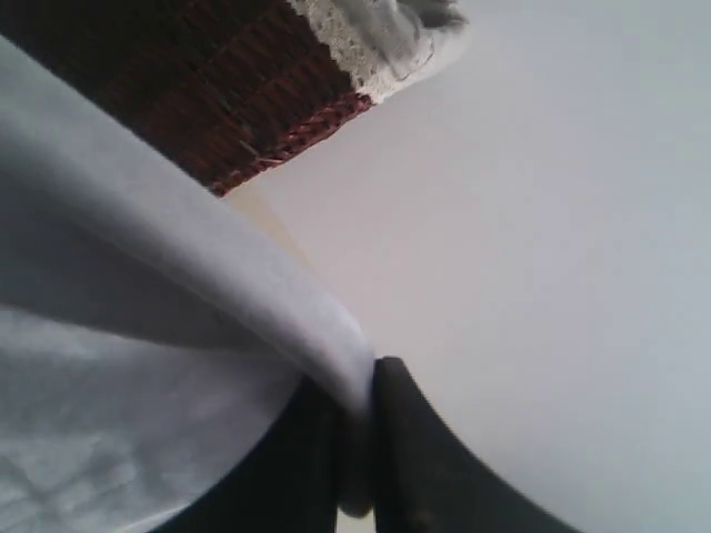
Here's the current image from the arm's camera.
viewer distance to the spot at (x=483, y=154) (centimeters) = 62.9
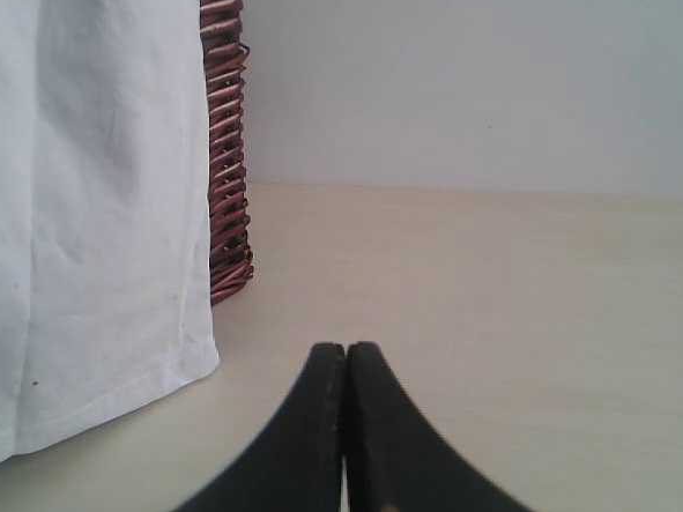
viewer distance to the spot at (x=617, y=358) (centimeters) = 43.2
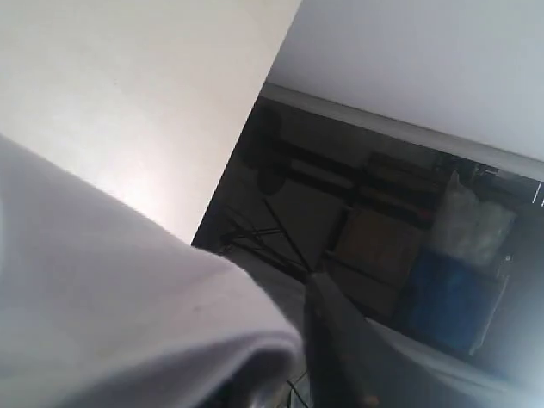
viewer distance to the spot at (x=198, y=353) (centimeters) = 7.8
